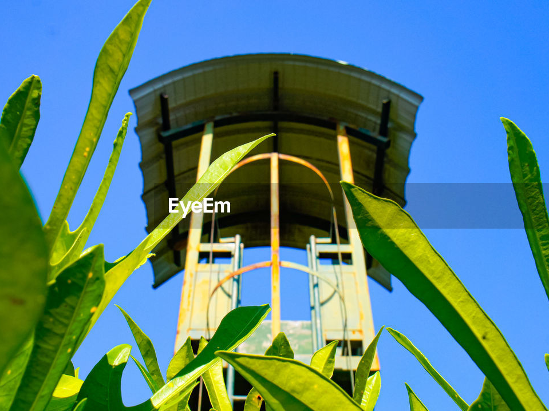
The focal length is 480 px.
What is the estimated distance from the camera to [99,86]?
248 millimetres

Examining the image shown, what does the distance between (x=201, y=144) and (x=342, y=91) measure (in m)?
1.85

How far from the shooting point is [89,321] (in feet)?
0.70

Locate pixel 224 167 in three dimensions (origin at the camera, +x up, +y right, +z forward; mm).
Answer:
(24, -31, 298)

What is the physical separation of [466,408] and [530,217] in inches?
7.4

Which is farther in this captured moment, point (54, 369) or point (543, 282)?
point (543, 282)

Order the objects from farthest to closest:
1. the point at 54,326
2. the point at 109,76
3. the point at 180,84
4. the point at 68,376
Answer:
1. the point at 180,84
2. the point at 68,376
3. the point at 109,76
4. the point at 54,326

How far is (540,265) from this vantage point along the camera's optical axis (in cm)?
27

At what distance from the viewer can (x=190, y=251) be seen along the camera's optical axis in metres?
4.43

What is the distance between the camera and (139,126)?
552 centimetres

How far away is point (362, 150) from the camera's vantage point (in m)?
6.05

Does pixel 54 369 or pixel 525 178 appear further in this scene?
pixel 525 178

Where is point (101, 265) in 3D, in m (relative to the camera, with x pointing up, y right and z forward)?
(-0.03, -0.07, 0.20)

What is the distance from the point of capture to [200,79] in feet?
18.3

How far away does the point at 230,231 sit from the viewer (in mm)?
6909

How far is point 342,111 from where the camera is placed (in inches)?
232

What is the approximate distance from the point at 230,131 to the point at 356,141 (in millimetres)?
1579

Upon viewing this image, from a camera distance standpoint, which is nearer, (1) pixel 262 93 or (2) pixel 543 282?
(2) pixel 543 282

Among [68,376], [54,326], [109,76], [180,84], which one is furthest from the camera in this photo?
[180,84]

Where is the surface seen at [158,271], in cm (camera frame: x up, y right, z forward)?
(-100, -177, 722)

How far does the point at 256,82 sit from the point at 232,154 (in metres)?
5.64

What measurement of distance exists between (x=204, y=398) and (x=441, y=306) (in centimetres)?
365

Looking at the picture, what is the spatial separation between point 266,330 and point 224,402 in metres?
3.89
